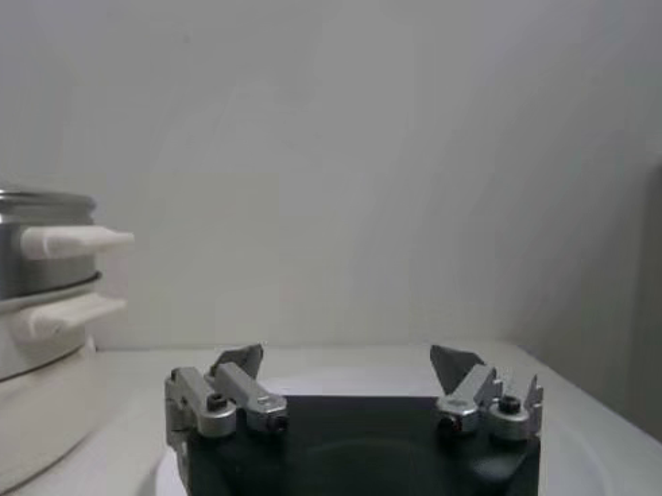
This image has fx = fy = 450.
How far does the camera sit from pixel (x=575, y=202)?
A. 26.8 inches B. 47.5 inches
A.
Can you tell how far pixel (x=645, y=232) is from the camera?
A. 7.7 inches B. 27.2 inches C. 14.5 inches
B.
Pixel (x=33, y=429) or pixel (x=539, y=208): which one is nearer the camera?
A. pixel (x=33, y=429) B. pixel (x=539, y=208)
A.
which of pixel (x=247, y=171) and pixel (x=368, y=387) does the camera see from farther away
A. pixel (x=368, y=387) B. pixel (x=247, y=171)
B.
